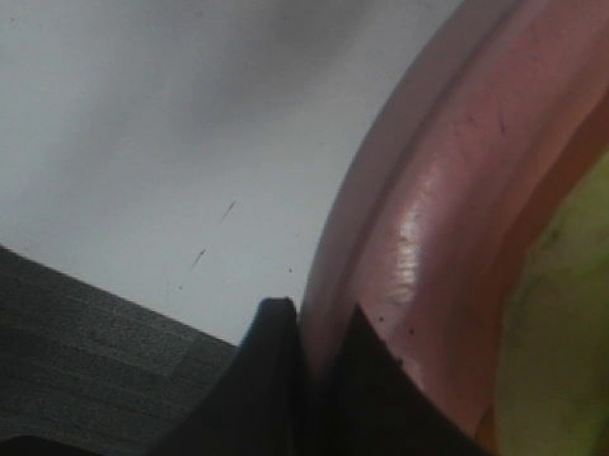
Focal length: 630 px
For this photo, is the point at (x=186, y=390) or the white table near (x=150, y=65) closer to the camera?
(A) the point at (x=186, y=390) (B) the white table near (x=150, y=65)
(B) the white table near (x=150, y=65)
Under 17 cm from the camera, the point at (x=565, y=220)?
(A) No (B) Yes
(B) Yes
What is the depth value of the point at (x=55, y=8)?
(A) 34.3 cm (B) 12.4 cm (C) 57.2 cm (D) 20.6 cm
(D) 20.6 cm
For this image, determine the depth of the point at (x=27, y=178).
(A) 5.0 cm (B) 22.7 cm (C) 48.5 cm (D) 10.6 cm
(B) 22.7 cm
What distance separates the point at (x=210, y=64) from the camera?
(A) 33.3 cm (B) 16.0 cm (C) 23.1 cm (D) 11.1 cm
(C) 23.1 cm
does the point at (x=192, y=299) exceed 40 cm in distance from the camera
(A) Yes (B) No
(B) No
